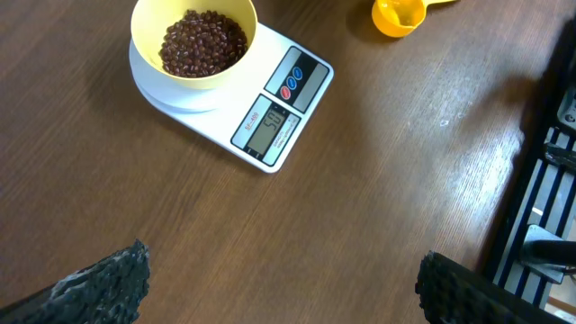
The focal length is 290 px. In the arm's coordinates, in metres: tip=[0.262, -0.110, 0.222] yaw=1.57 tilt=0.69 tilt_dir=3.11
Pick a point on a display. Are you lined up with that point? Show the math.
Display: pixel (265, 134)
Going straight down, the gripper lands at: (281, 241)
Error right in the picture ≈ -0.019 m
Error up in the picture ≈ 0.117 m
Picture right, in the arm's axes = (cos(yaw), sin(yaw)) = (cos(1.57), sin(1.57)) = (0.001, 1.000)
Picture up, in the arm's axes = (-sin(yaw), cos(yaw)) = (-1.000, 0.001)
Move = error right × picture right + error up × picture up = -0.019 × (0.001, 1.000) + 0.117 × (-1.000, 0.001) = (-0.117, -0.019) m
New position = tip + move = (0.262, -0.110) + (-0.117, -0.019) = (0.145, -0.129) m
Distance to move = √((-0.117)² + (-0.019)²) = 0.119 m
Lined up (within 0.02 m)? 0.119 ≥ 0.02, so no
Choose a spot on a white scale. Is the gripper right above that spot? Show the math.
White scale: pixel (250, 115)
Going straight down, the gripper lands at: (281, 241)
Error right in the picture ≈ -0.036 m
Error up in the picture ≈ 0.138 m
Picture right, in the arm's axes = (cos(yaw), sin(yaw)) = (cos(1.57), sin(1.57)) = (0.001, 1.000)
Picture up, in the arm's axes = (-sin(yaw), cos(yaw)) = (-1.000, 0.001)
Move = error right × picture right + error up × picture up = -0.036 × (0.001, 1.000) + 0.138 × (-1.000, 0.001) = (-0.138, -0.036) m
New position = tip + move = (0.262, -0.110) + (-0.138, -0.036) = (0.124, -0.146) m
Distance to move = √((-0.138)² + (-0.036)²) = 0.143 m
Lined up (within 0.02 m)? 0.143 ≥ 0.02, so no
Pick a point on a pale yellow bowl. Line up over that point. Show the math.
Pale yellow bowl: pixel (157, 13)
Going straight down, the gripper lands at: (281, 241)
Error right in the picture ≈ -0.131 m
Error up in the picture ≈ 0.228 m
Picture right, in the arm's axes = (cos(yaw), sin(yaw)) = (cos(1.57), sin(1.57)) = (0.001, 1.000)
Picture up, in the arm's axes = (-sin(yaw), cos(yaw)) = (-1.000, 0.001)
Move = error right × picture right + error up × picture up = -0.131 × (0.001, 1.000) + 0.228 × (-1.000, 0.001) = (-0.228, -0.131) m
New position = tip + move = (0.262, -0.110) + (-0.228, -0.131) = (0.034, -0.241) m
Distance to move = √((-0.228)² + (-0.131)²) = 0.263 m
Lined up to begin with (within 0.02 m)? 0.263 ≥ 0.02, so no
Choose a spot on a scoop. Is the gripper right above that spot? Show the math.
Scoop: pixel (399, 14)
Going straight down, the gripper lands at: (281, 241)
Error right in the picture ≈ 0.150 m
Error up in the picture ≈ 0.286 m
Picture right, in the arm's axes = (cos(yaw), sin(yaw)) = (cos(1.57), sin(1.57)) = (0.001, 1.000)
Picture up, in the arm's axes = (-sin(yaw), cos(yaw)) = (-1.000, 0.001)
Move = error right × picture right + error up × picture up = 0.150 × (0.001, 1.000) + 0.286 × (-1.000, 0.001) = (-0.286, 0.150) m
New position = tip + move = (0.262, -0.110) + (-0.286, 0.150) = (-0.024, 0.040) m
Distance to move = √((-0.286)² + 0.150²) = 0.323 m
Lined up (within 0.02 m)? 0.323 ≥ 0.02, so no
